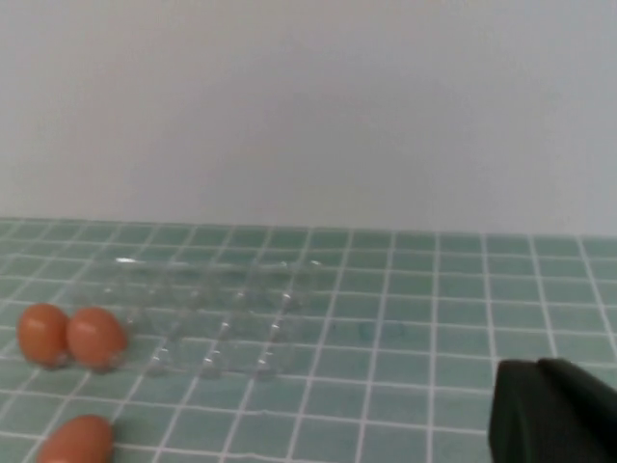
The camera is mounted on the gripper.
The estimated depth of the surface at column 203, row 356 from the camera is 0.507 metres.
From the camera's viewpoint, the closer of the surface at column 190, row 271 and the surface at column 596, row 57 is the surface at column 596, row 57.
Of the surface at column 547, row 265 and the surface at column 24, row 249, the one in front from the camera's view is the surface at column 547, row 265.
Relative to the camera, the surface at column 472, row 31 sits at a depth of 0.531 metres.
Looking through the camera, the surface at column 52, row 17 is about 0.599 metres away.
